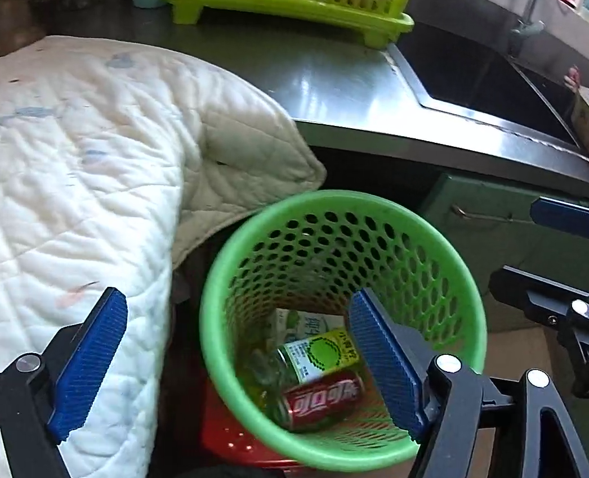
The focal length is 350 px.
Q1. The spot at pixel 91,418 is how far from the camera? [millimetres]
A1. Approximately 145 mm.

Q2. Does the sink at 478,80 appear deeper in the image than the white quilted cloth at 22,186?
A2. yes

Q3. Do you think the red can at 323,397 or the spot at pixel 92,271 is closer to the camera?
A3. It's the spot at pixel 92,271.

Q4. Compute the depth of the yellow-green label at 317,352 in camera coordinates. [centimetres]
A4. 39.8 cm.

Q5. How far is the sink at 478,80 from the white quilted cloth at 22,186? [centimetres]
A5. They're about 68.3 cm apart.

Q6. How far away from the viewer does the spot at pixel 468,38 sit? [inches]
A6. It's about 27.6 in away.

